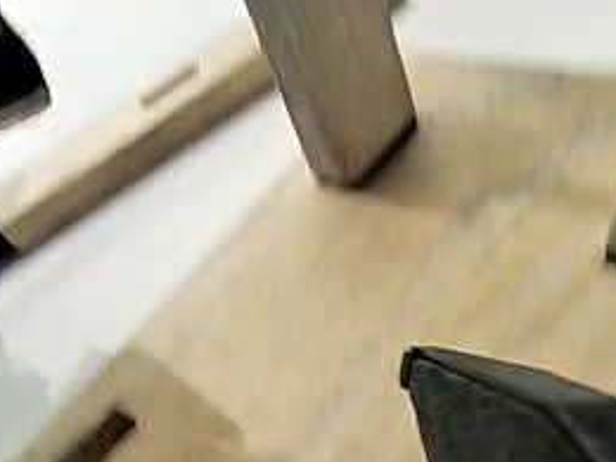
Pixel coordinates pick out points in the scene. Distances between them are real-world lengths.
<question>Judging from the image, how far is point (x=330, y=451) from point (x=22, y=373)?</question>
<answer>14.7 cm.</answer>
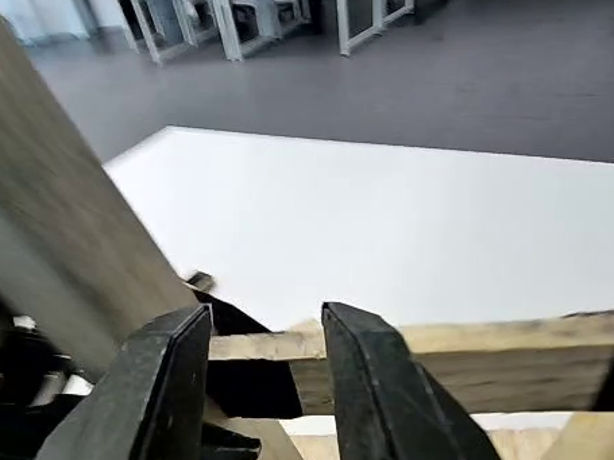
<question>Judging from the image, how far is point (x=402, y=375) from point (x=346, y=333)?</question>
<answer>1.5 cm.</answer>
